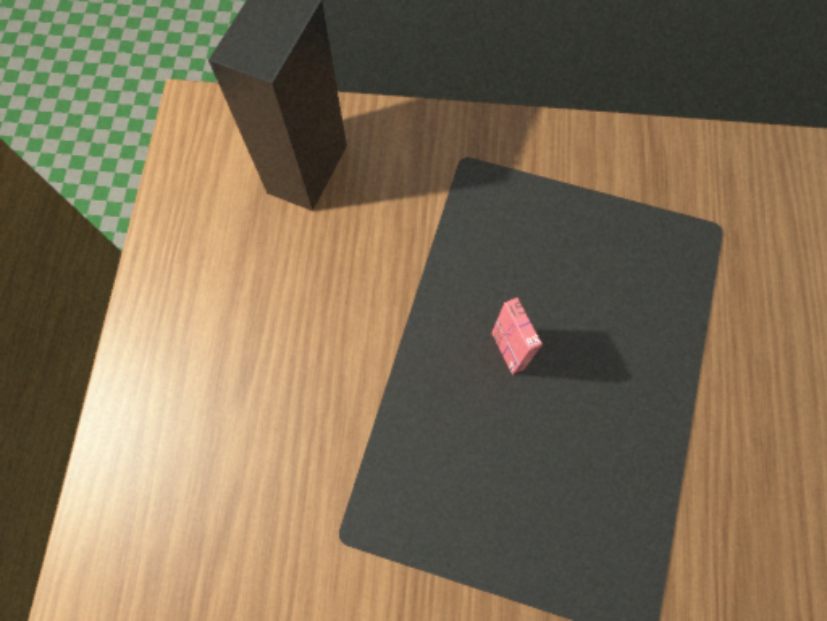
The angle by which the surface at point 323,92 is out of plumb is 0 degrees.
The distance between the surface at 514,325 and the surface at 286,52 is 7.9 inches.
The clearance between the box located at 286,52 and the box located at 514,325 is 6.4 inches.
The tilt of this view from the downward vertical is 19 degrees.
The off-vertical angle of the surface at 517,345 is 1 degree.
